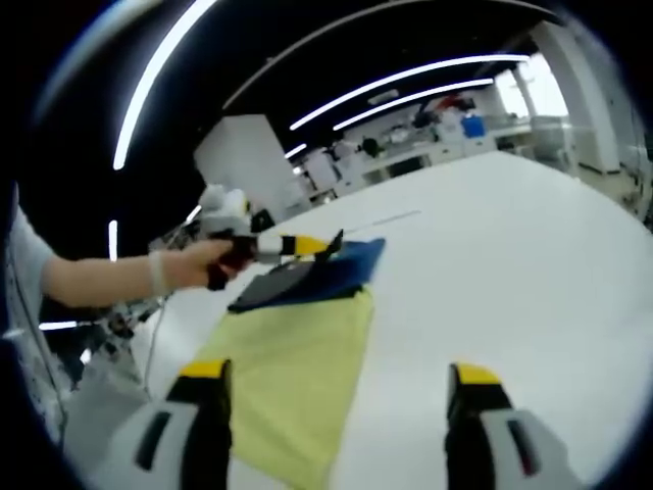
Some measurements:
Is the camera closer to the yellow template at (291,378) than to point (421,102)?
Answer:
Yes.
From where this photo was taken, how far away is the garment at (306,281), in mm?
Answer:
Depth: 390 millimetres.
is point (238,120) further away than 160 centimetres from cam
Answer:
Yes.
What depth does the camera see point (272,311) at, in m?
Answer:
Point (272,311) sits about 0.355 metres away.
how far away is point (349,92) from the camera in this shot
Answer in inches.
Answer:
149.4 inches, roughly.
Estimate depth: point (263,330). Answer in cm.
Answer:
I'd estimate 31.3 centimetres.
